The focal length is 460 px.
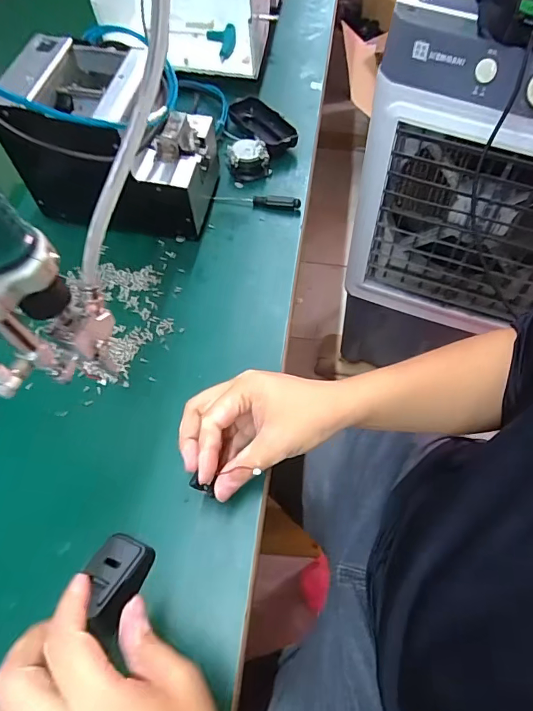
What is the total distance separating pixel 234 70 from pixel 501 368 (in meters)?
0.584

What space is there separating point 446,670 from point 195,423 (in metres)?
0.274

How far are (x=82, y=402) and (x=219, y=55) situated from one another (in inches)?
22.05

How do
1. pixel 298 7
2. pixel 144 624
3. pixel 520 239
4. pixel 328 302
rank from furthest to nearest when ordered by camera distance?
pixel 328 302 → pixel 298 7 → pixel 520 239 → pixel 144 624

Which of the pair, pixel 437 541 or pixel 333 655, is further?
pixel 333 655

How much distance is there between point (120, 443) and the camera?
45.5cm

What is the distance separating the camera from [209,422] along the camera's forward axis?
0.376 m

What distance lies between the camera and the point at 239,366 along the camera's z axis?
48.7 cm

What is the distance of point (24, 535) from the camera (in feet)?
1.376

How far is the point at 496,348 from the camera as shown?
1.378ft

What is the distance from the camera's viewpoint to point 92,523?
42.5 centimetres

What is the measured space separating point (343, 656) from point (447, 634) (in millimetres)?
157

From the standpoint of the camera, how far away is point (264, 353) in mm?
497

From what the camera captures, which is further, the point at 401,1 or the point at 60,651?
the point at 401,1

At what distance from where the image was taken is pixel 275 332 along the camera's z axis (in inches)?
20.05

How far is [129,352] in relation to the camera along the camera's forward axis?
0.490 metres

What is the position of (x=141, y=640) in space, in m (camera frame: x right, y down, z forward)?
(-0.079, 0.186, 0.310)

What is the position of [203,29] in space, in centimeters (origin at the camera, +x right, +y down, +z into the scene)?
(-9.2, -50.0, 73.0)

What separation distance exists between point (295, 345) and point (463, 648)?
1027 millimetres

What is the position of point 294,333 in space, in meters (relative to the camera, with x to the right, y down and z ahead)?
(0.087, -0.060, 1.327)

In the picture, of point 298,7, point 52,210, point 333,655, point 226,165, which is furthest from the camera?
point 298,7

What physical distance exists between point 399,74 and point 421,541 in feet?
1.842

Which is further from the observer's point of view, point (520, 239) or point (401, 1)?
point (520, 239)
